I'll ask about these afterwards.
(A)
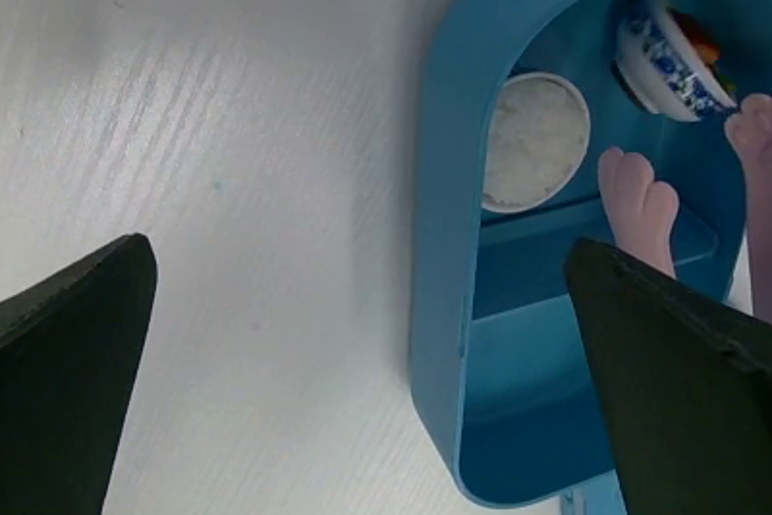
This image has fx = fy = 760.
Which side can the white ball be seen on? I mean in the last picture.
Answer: Right.
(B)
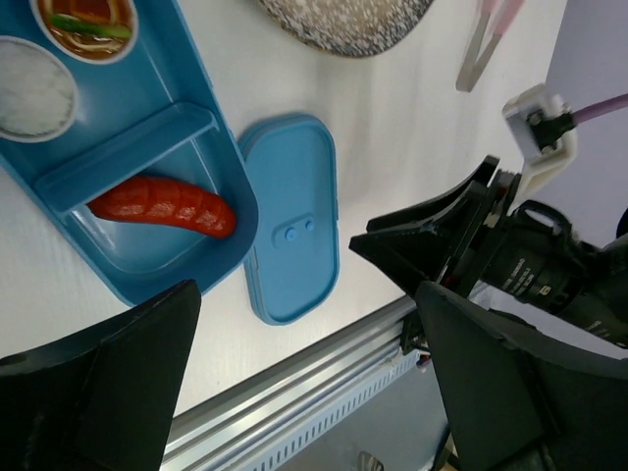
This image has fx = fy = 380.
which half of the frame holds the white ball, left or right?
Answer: Left.
